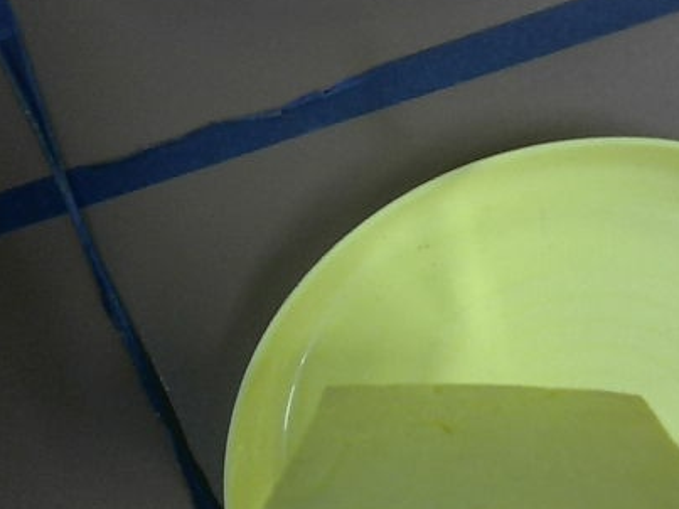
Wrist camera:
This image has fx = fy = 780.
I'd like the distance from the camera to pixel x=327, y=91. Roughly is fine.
Estimated at 0.19 m.

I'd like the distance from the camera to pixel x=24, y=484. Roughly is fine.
Estimated at 0.23 m.

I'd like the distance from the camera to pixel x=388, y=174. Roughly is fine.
Estimated at 0.20 m.

